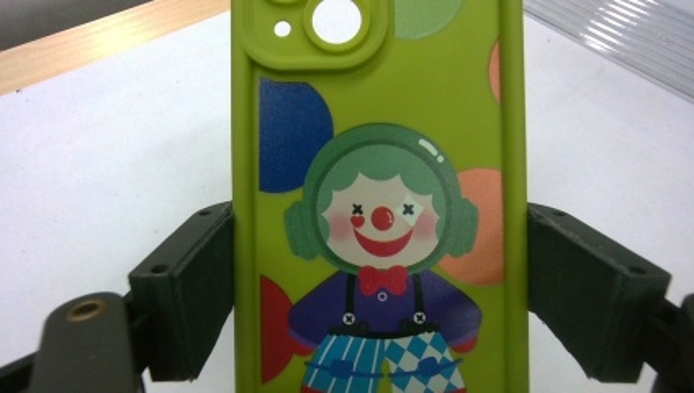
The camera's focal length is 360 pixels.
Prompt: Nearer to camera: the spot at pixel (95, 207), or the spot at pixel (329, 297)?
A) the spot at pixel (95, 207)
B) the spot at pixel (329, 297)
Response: B)

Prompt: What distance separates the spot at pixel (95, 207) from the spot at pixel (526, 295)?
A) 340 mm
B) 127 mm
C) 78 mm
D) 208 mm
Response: D)

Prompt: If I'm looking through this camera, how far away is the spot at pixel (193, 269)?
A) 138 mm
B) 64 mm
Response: B)

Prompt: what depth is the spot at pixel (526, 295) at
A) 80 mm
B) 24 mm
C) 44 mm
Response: A)

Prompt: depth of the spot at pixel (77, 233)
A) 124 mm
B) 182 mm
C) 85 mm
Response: B)

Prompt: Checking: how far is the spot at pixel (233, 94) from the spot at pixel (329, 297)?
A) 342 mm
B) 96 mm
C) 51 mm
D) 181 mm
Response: C)

